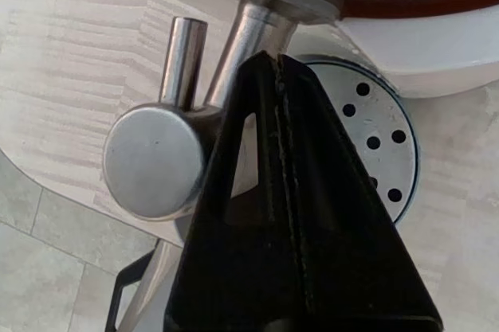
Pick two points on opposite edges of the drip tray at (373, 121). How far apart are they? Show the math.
Actual span ≈ 8.7 cm
Edges: (334, 55), (415, 191)
Span in pixels = √((415 − 334)² + (191 − 55)²) = 158 px
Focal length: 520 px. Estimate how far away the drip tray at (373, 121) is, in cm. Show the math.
Depth = focal length × actual span ÷ span in pixels = 520 × 8.7 ÷ 158 = 28.6 cm
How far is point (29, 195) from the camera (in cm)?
142.1
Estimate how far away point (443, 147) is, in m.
0.322
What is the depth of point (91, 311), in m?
1.336
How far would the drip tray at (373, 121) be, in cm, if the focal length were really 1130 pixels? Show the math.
Depth = focal length × actual span ÷ span in pixels = 1130 × 8.7 ÷ 158 = 62.2 cm
